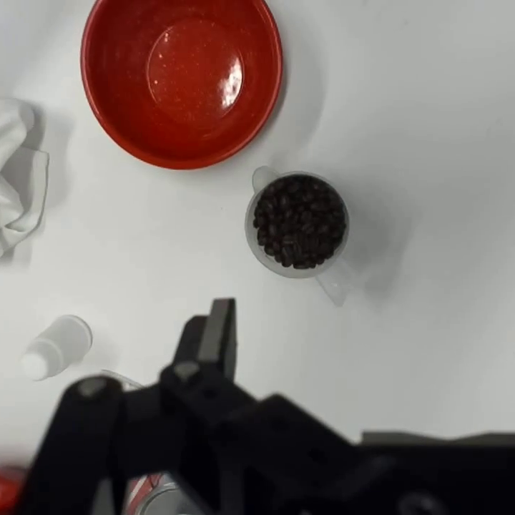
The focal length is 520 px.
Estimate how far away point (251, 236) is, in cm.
41.2
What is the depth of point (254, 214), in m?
0.419
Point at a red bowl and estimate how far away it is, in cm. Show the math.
Position in the image: (181, 56)
Edge pixels: (84, 84), (280, 84)
Span in pixels = 280 - 84 = 196 px
Actual span ≈ 15.9 cm
Depth = focal length * actual span / span in pixels = 520 * 15.9 / 196 = 42.2 cm
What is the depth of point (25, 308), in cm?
52.9
